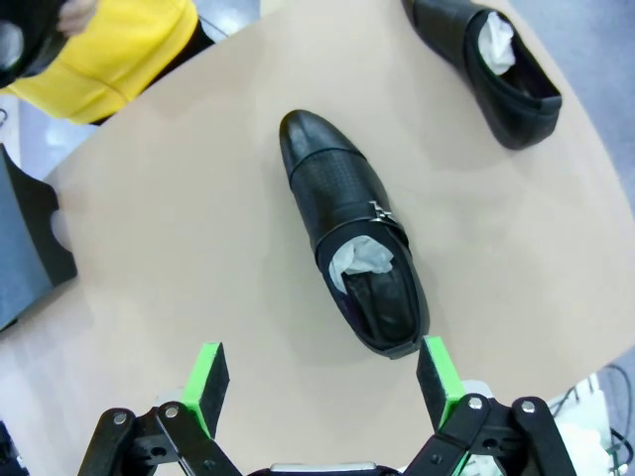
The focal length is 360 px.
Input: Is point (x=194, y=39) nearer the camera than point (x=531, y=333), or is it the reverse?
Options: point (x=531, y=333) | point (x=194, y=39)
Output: point (x=531, y=333)
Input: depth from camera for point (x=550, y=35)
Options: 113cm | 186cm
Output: 113cm
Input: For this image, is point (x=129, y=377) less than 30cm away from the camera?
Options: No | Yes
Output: No
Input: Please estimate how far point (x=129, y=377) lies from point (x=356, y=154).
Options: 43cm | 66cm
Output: 43cm
